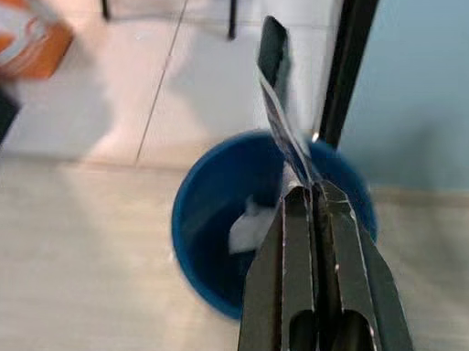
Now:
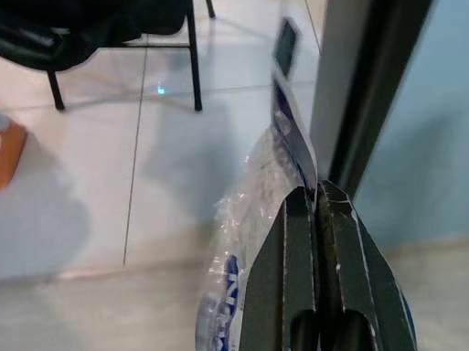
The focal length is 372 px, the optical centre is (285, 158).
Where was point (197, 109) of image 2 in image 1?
[231, 37]
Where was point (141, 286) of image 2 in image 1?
[148, 182]
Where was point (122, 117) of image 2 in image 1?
[160, 34]
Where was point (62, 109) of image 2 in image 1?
[108, 18]
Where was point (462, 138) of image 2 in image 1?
[457, 55]
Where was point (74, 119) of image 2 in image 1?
[117, 29]
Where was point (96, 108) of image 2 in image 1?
[138, 22]
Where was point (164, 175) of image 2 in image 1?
[187, 91]
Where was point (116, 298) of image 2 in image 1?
[125, 188]
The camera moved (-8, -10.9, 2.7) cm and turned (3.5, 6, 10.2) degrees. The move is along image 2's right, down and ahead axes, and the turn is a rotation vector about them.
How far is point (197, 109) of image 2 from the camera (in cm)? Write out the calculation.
In image 1: (231, 37)
Lens distortion: small
Corrected for the turn = (231, 37) rotated by (-3.5, -6, -10.2) degrees = (173, 74)
Shift in y = 74 - 109 = -35 px
Pixels from centre = 74 - 158 = -84 px
Depth = (focal length · move down - pixels from centre · move ahead) / shift = (372 · (-10.9) - (-84) · 2.7) / (-35) = (-4054.8 - (-226.8)) / (-35) = -3828 / (-35) = 109.4 cm
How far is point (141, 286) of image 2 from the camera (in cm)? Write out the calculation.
In image 1: (148, 182)
Lens distortion: small
Corrected for the turn = (148, 182) rotated by (-3.5, -6, -10.2) degrees = (110, 235)
Shift in y = 235 - 286 = -51 px
Pixels from centre = 235 - 158 = 77 px
Depth = (focal length · move down - pixels from centre · move ahead) / shift = (372 · (-10.9) - 77 · 2.7) / (-51) = (-4054.8 - 207.9) / (-51) = -4262.7 / (-51) = 83.6 cm
